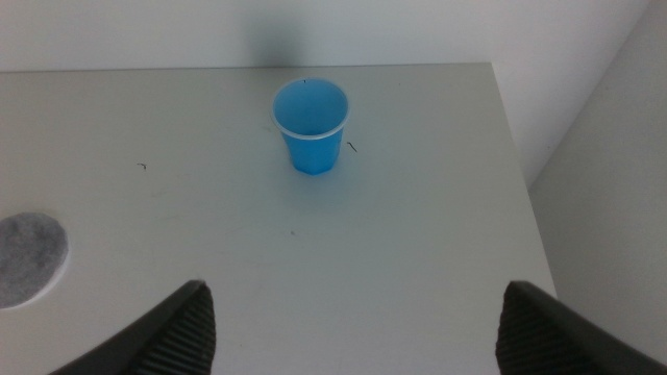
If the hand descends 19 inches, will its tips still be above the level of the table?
No.
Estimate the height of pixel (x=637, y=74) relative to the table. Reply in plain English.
Its height is 0.8 inches.
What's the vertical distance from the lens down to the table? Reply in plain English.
The camera is at 15.6 inches.
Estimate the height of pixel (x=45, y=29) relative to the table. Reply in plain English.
Its height is 2.5 inches.
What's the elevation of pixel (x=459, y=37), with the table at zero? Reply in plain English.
Its height is 1.5 inches.
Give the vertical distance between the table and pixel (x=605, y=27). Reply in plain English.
It's 1.9 inches up.
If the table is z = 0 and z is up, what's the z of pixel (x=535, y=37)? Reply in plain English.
Its height is 1.4 inches.
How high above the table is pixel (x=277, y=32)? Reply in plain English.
It's 2.0 inches up.
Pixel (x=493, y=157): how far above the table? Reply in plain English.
Its height is 0.0 inches.
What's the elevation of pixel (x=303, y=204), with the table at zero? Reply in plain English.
It's 0.0 inches up.
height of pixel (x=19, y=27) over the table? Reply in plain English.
It's 2.7 inches up.
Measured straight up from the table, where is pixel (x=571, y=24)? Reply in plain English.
Its height is 2.0 inches.
